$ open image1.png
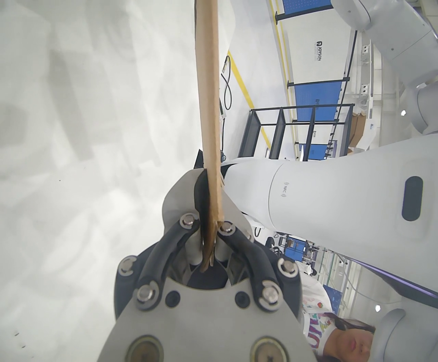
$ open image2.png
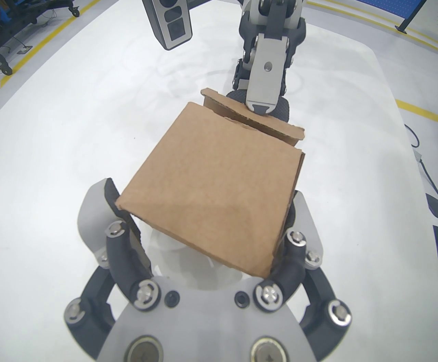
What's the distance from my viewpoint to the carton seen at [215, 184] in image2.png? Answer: 9.0 cm.
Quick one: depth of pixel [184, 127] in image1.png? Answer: 36.1 cm.
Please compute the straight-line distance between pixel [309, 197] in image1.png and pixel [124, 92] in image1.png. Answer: 40.9 cm.
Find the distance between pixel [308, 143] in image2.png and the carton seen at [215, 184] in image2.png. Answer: 18.0 cm.
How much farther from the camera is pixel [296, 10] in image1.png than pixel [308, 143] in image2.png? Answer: 191.2 cm.
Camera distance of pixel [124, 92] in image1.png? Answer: 23.5 cm.
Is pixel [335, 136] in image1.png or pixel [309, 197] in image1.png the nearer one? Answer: Pixel [309, 197] in image1.png.
